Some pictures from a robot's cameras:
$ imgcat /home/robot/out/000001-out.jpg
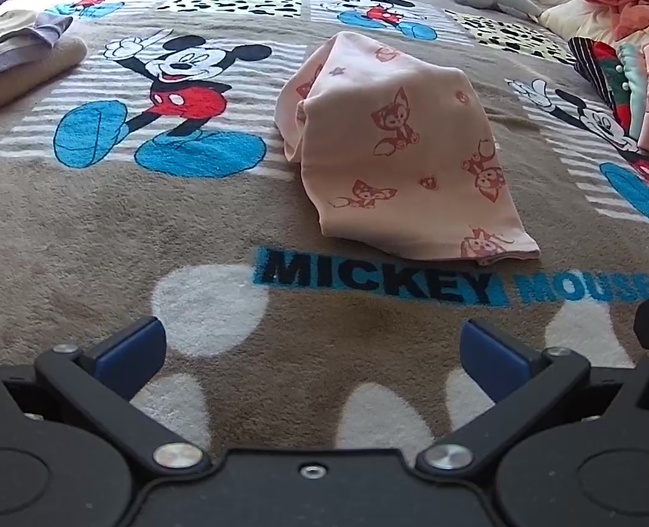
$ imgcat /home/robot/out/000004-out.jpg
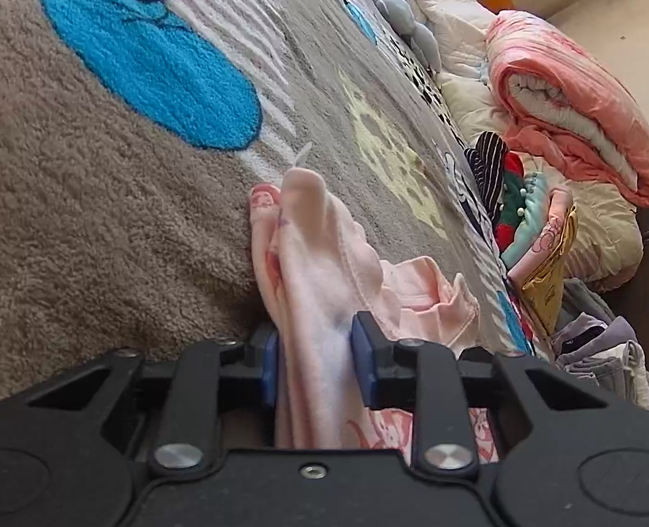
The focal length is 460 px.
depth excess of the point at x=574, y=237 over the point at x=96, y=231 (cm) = 55.3
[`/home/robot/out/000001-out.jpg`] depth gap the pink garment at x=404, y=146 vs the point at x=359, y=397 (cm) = 8.6
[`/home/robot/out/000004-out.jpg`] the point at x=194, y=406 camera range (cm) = 7.5
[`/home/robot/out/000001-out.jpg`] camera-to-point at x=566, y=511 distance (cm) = 4.8
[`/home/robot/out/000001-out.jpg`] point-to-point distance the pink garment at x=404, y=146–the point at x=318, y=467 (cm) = 29.9
